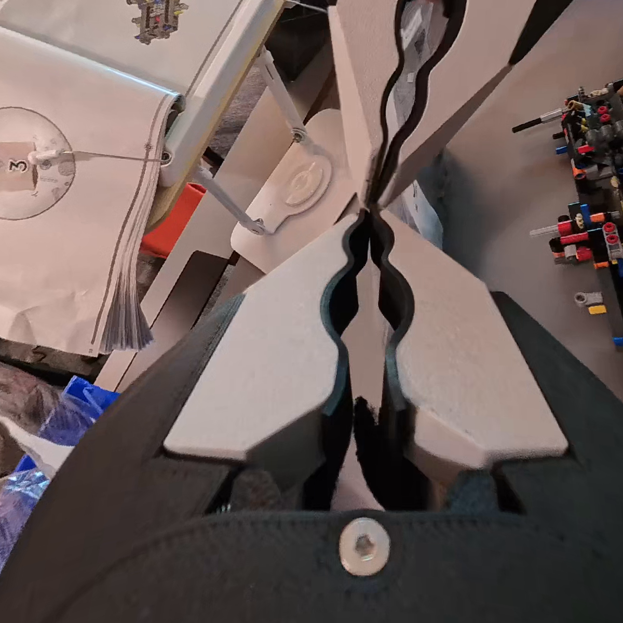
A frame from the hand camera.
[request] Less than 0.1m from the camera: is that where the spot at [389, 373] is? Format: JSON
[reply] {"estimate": true}
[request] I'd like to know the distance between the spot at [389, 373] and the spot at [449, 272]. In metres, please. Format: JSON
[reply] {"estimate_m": 0.035}
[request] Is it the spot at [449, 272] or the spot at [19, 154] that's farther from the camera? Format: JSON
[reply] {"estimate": "spot at [19, 154]"}
